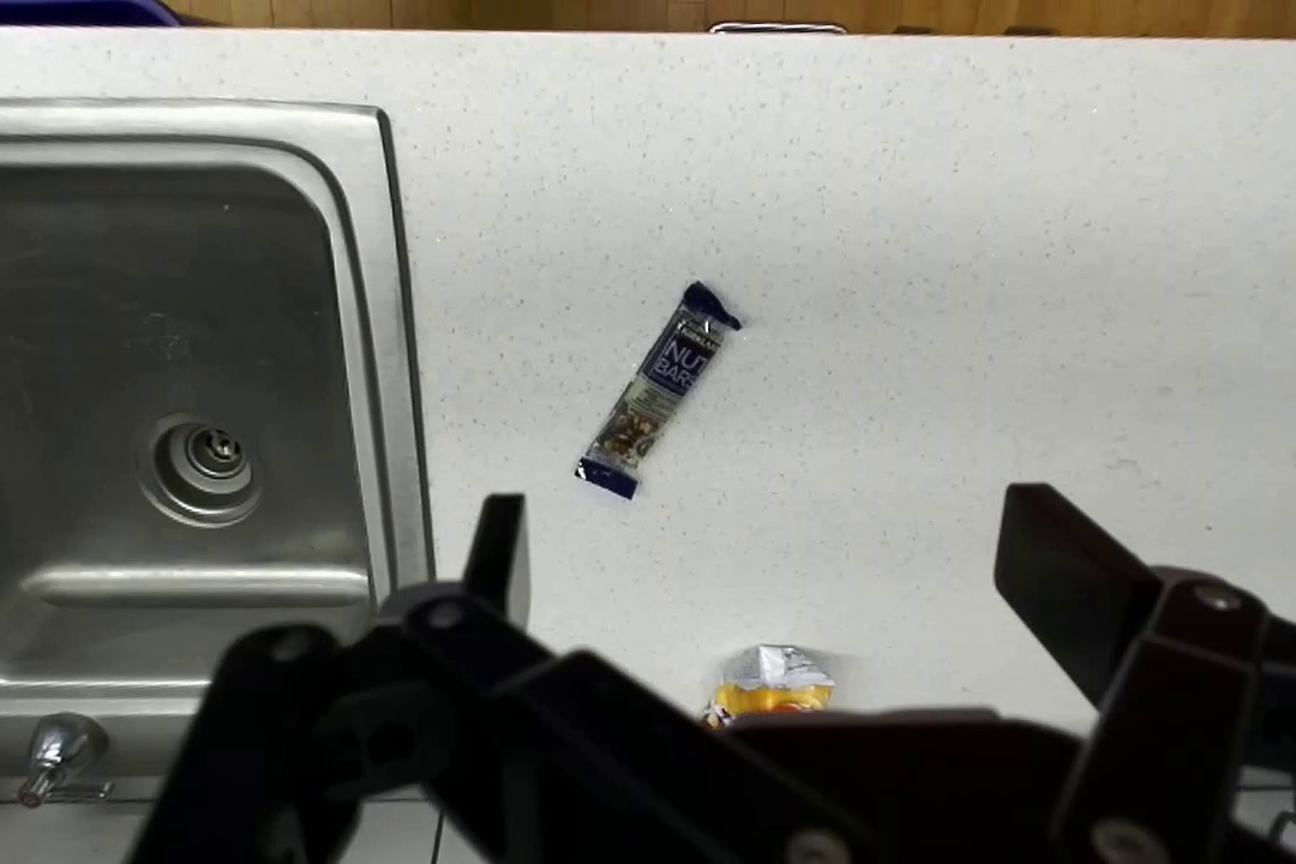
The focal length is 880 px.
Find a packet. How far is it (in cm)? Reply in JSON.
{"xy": [659, 391], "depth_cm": 60.4}
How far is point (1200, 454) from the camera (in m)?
0.65
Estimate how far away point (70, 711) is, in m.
0.75
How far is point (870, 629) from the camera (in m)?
0.71
